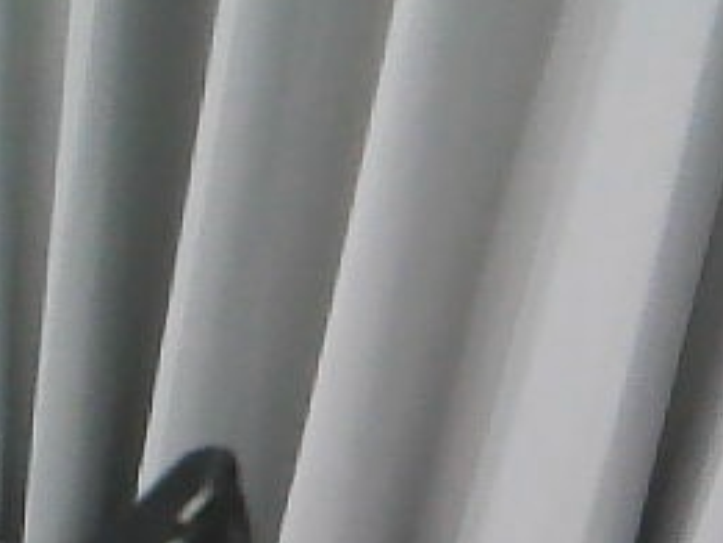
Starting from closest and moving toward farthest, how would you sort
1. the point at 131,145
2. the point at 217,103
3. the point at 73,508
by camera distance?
the point at 217,103, the point at 131,145, the point at 73,508

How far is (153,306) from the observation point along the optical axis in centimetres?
79.1

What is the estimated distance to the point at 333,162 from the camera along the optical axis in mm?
717

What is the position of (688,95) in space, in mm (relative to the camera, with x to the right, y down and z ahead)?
(142, -77, 582)

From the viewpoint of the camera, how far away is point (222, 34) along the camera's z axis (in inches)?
26.19

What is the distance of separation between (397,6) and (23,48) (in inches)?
9.06

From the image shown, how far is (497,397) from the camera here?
0.696 m

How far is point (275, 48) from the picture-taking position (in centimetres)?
67.7

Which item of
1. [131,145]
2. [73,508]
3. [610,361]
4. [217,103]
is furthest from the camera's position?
[73,508]

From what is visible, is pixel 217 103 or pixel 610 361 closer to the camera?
pixel 610 361

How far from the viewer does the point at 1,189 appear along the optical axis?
77.2cm

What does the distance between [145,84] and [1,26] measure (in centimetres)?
8.1

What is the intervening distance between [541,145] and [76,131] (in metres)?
0.239

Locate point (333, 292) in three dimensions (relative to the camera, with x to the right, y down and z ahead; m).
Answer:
(-0.013, 0.010, 0.686)

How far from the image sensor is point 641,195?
0.609 meters

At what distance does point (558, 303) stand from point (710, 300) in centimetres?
7.3

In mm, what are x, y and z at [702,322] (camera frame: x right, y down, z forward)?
(163, 25, 645)

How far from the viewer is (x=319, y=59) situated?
69.2 centimetres

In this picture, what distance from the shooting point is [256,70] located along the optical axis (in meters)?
0.678

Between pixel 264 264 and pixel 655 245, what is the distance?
0.728ft

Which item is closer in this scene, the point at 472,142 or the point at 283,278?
the point at 472,142

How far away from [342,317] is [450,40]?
0.148 meters

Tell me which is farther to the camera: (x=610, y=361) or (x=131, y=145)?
(x=131, y=145)
